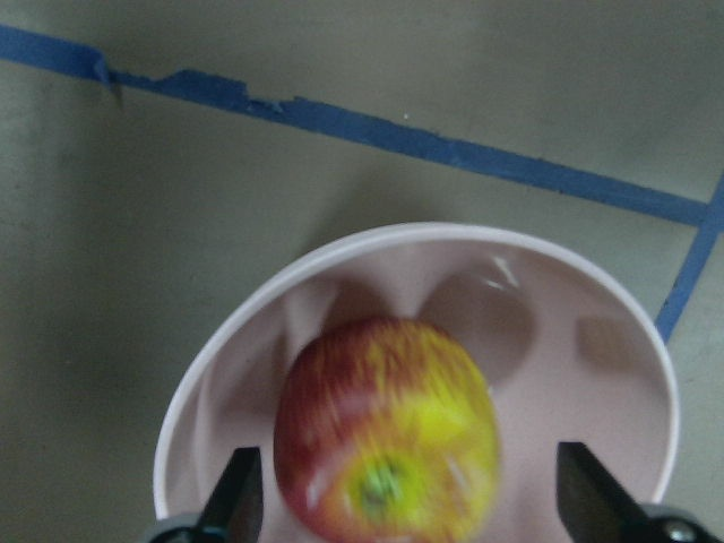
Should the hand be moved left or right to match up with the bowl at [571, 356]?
It's right for the bowl at [571, 356].
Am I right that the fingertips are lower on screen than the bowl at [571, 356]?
Yes.
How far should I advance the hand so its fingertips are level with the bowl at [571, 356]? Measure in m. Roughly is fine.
Approx. 0.03 m.
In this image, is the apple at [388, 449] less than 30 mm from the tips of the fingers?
Yes
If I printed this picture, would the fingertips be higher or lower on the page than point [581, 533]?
The fingertips are higher in the picture.
